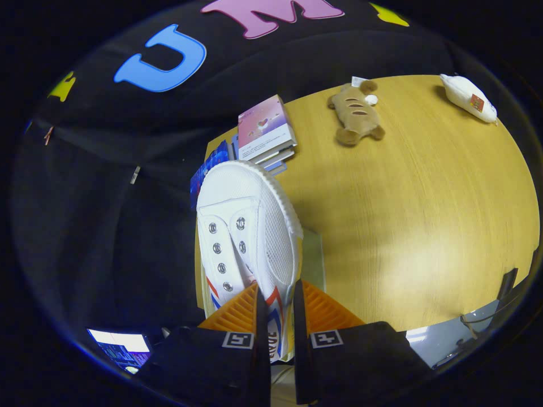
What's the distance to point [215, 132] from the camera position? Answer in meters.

About 0.856 meters

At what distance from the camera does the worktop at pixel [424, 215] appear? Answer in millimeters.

About 278 millimeters

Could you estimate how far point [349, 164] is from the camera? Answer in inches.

About 16.1 inches

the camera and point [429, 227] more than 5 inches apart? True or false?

True

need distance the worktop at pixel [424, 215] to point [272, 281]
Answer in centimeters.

About 34.7 centimeters

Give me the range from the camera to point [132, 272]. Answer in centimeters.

About 69.9 centimeters

